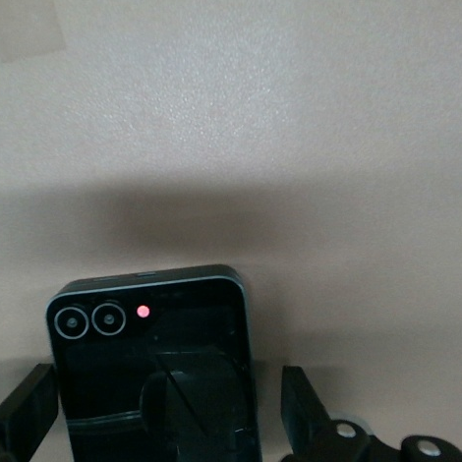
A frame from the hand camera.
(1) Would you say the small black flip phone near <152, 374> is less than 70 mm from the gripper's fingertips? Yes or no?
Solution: yes
